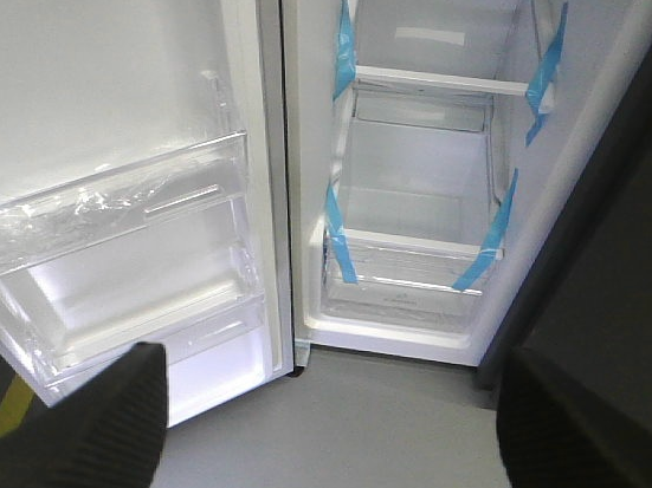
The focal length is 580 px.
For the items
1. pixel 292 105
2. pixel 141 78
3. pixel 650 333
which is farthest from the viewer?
pixel 650 333

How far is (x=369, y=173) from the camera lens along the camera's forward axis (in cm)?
127.1

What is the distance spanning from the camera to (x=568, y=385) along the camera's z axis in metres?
0.098

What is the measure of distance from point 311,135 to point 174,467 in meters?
0.681

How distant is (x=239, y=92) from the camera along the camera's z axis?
53.4 cm

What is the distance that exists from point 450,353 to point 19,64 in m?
0.911

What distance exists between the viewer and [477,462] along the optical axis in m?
1.081

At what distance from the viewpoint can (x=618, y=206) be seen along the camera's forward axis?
0.663 metres

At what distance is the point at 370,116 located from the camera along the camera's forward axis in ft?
3.834

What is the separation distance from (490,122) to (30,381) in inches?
35.03

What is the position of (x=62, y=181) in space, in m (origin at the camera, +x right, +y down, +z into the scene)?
(-0.247, -0.059, 0.554)

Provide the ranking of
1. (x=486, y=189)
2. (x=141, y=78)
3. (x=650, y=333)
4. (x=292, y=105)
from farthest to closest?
(x=486, y=189) → (x=650, y=333) → (x=292, y=105) → (x=141, y=78)

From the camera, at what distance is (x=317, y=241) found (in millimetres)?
957

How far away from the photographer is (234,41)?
0.496 meters

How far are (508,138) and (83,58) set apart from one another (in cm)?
73.5

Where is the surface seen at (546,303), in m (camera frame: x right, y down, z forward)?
(0.318, 0.086, 0.839)

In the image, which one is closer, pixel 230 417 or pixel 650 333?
pixel 650 333

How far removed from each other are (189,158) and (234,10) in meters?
0.130

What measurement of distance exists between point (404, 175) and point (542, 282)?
49.5 cm

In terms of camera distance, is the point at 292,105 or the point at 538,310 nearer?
the point at 292,105

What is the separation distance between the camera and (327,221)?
0.960 meters

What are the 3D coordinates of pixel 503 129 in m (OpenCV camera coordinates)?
(0.318, -0.206, 1.041)

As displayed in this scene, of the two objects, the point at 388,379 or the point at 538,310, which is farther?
the point at 388,379
